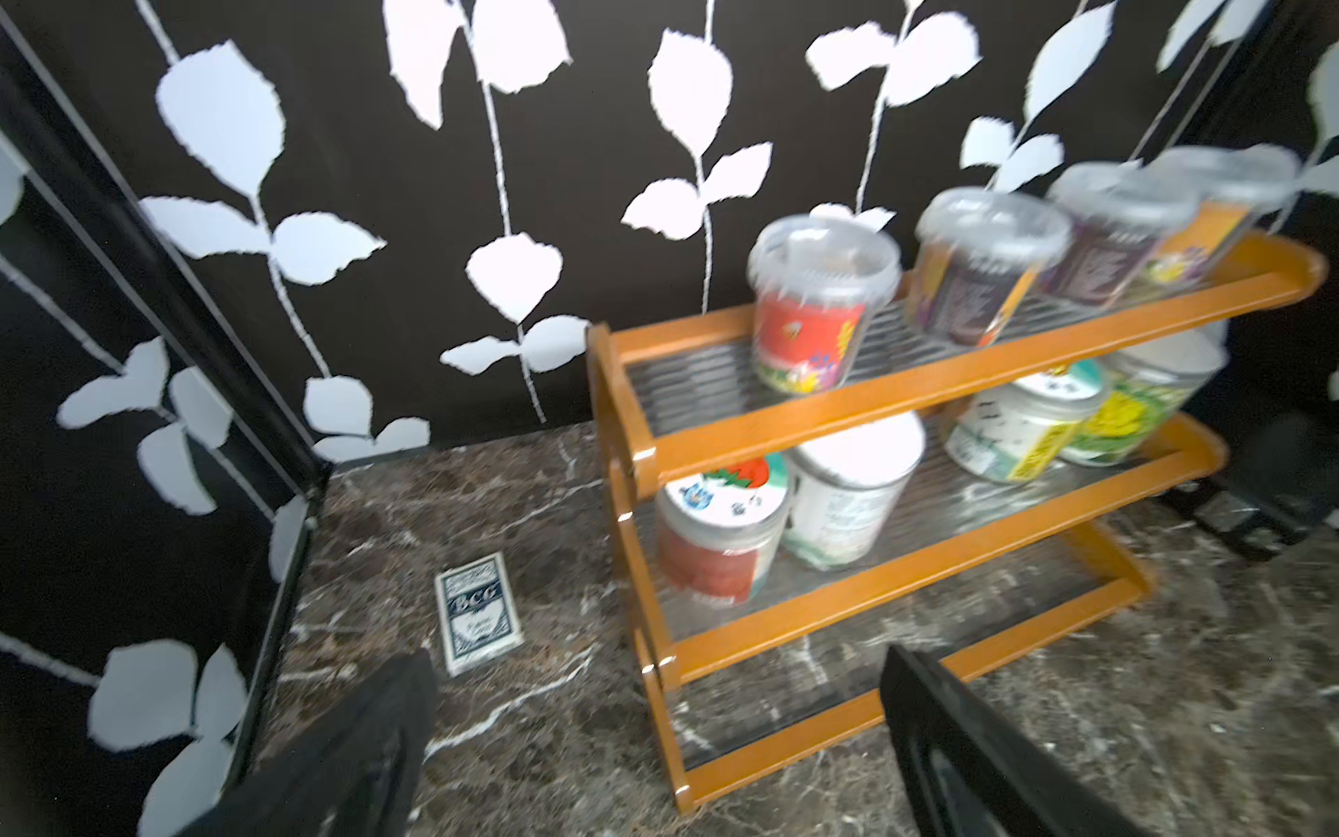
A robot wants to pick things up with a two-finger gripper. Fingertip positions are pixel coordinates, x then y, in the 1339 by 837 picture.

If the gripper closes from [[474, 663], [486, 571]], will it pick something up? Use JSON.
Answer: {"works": false, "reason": "too_narrow"}

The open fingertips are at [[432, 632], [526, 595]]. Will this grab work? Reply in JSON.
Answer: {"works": true}

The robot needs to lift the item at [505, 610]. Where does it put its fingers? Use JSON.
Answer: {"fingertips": [[434, 634], [524, 594]]}

